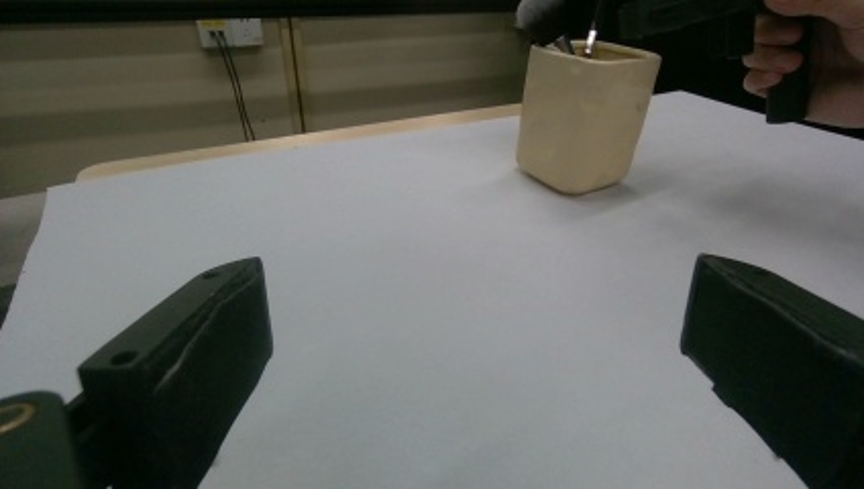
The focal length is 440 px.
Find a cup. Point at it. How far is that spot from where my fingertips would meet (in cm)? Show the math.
Where the fingertips would meet: pixel (472, 270), depth ≈ 11.2 cm
Cup: pixel (585, 98), depth ≈ 31.9 cm
Forward = object depth - fingertip depth = 31.9 - 11.2 = 20.7 cm
Right of the fingertips ≈ 10.2 cm
Down from the fingertips ≈ -11.2 cm
Total distance = √(forward² + right² + down²) = √(20.7² + 10.2² + (-11.2)²) = 25.7 cm
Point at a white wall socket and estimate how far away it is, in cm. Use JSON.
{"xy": [241, 31], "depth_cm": 126.0}
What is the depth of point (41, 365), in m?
0.204
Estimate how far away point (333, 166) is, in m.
0.400
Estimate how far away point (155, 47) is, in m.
1.184
